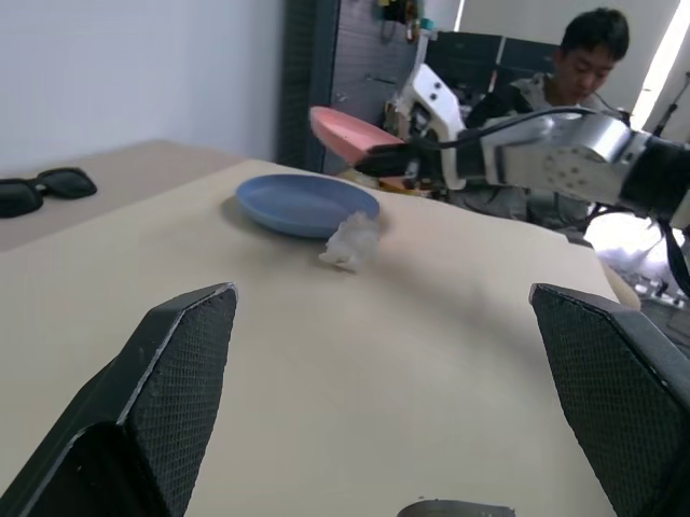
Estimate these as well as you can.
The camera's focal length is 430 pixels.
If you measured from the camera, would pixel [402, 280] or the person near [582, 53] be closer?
Pixel [402, 280]

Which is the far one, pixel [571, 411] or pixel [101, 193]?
Pixel [101, 193]

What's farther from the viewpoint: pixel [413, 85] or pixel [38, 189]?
Pixel [38, 189]

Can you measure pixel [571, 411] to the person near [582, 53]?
1231mm

